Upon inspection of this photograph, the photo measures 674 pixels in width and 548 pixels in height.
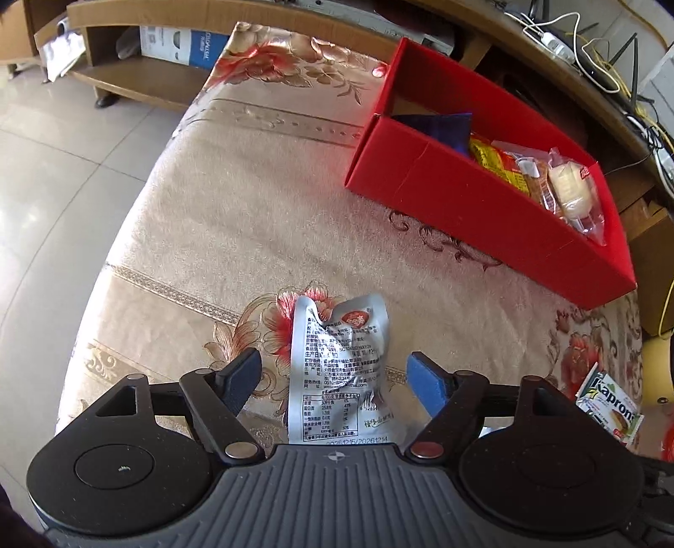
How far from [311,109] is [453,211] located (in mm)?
152

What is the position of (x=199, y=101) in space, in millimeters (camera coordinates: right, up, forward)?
(-132, 176, 245)

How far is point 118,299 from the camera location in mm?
148

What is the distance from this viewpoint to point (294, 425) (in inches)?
5.81

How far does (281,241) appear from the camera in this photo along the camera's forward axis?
7.45 inches

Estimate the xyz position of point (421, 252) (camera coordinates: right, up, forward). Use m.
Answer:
(0.060, 0.022, 0.217)

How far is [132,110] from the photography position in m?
0.517

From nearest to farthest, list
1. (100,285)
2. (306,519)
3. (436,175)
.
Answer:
1. (306,519)
2. (100,285)
3. (436,175)

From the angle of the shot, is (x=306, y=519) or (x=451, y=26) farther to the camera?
(x=451, y=26)

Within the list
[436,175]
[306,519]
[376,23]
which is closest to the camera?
[306,519]

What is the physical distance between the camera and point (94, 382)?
0.419 ft

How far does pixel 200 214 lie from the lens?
181 millimetres

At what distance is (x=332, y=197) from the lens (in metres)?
0.213

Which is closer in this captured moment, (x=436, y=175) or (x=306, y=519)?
(x=306, y=519)

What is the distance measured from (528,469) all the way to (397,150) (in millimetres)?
174

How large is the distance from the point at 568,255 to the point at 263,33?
1.274ft

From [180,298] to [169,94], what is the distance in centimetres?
44.7

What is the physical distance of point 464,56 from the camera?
28.5 centimetres

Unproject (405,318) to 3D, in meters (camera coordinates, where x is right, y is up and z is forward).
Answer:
(0.043, -0.021, 0.193)

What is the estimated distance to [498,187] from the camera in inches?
6.79

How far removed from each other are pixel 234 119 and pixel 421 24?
27.4 centimetres

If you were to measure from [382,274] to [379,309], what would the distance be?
3.1 centimetres

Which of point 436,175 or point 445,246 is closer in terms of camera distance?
point 436,175
